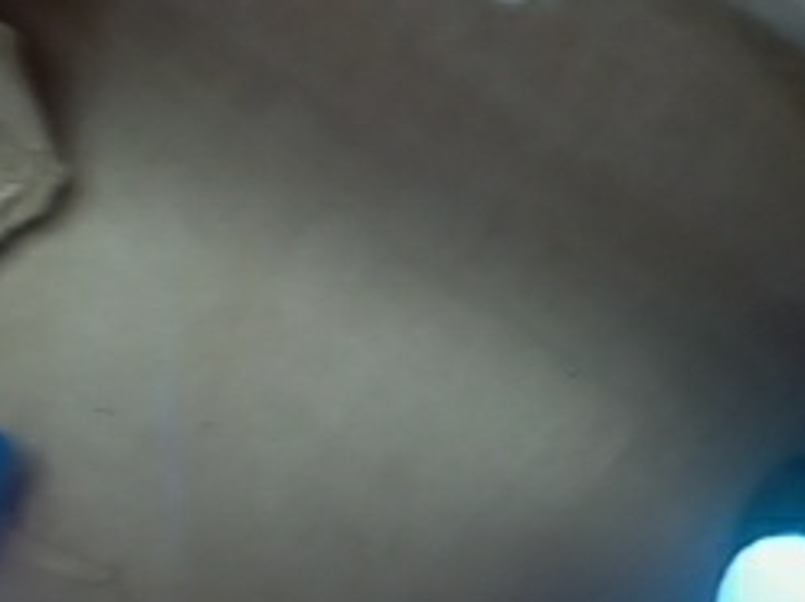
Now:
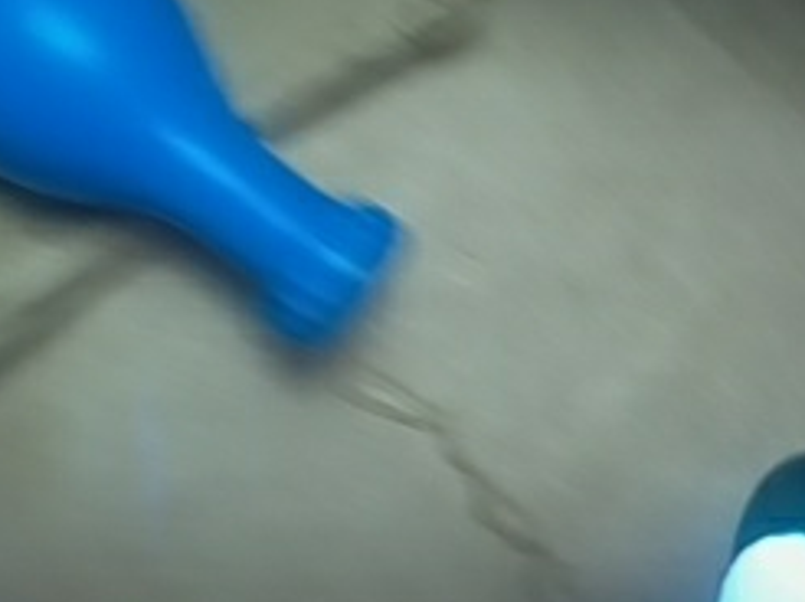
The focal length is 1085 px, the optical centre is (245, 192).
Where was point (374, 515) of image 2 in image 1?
out of view
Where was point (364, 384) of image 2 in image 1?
[35, 556]
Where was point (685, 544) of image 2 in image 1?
out of view
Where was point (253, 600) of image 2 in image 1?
out of view
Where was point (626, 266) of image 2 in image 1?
[257, 396]
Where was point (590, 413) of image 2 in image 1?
[246, 543]
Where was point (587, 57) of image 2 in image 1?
[190, 198]
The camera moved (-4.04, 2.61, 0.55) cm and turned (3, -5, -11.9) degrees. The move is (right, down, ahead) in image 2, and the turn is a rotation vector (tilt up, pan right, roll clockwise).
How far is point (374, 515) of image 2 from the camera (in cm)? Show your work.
Same point in image 1: out of view, so can't triangulate
Estimated depth ~ 13.3 cm
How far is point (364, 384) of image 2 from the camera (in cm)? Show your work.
Same point in image 1: (35, 556)
Lens distortion: small
Without the rotation = (35, 556) rotated by (-3, 5, 11.9) degrees = (52, 572)
Shift in x = 52 - 364 = -312 px
Pixels from centre = 52 - 245 = -193 px
Depth = (focal length * move right - pixels from centre * move ahead) / shift = (1085 * (-4.04) - (-193) * 0.55) / (-312) = (-4383.4 - (-106.15)) / (-312) = -4277.25 / (-312) = 13.7 cm
